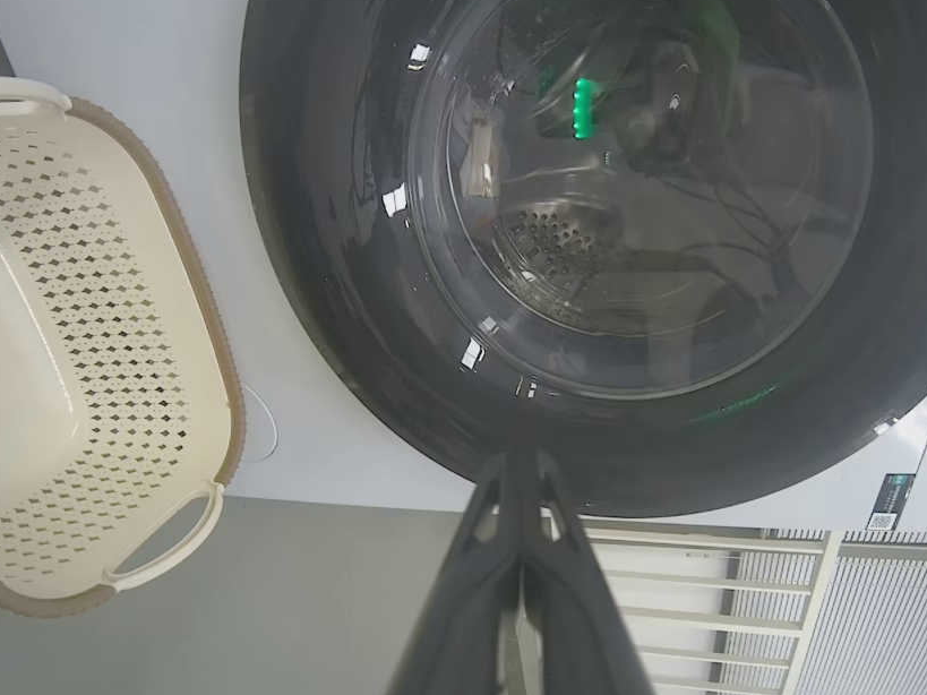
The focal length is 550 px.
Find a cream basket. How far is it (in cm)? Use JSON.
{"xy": [29, 408], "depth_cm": 41.1}
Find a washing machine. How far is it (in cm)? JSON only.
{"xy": [719, 232], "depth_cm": 34.8}
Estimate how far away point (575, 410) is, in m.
0.405
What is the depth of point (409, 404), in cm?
40.3
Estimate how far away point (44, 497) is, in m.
0.394
